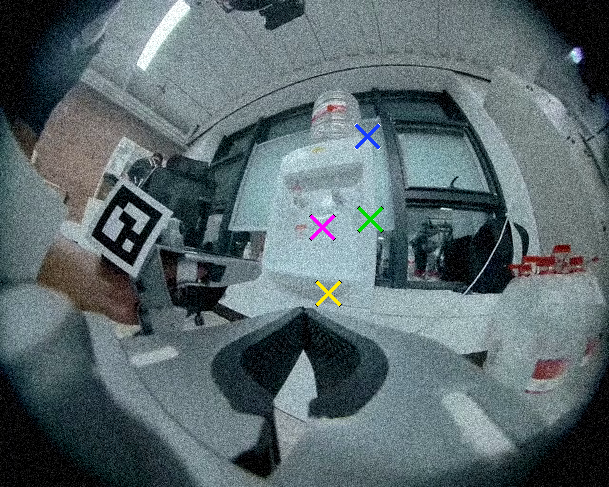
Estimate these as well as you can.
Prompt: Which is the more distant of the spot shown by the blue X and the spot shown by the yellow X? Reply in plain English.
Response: Seen from the camera, of the spot shown by the blue X and the spot shown by the yellow X the further one is the spot shown by the blue X.

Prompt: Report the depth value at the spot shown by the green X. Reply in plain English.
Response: The camera is separated from the spot shown by the green X by 0.293m.

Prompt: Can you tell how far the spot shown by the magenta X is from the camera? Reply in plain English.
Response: In camera coordinates, the spot shown by the magenta X has a depth of 0.368m.

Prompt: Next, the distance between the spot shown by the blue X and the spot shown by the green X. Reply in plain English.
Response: The 3D distance between the spot shown by the blue X and the spot shown by the green X comes to 1.327m.

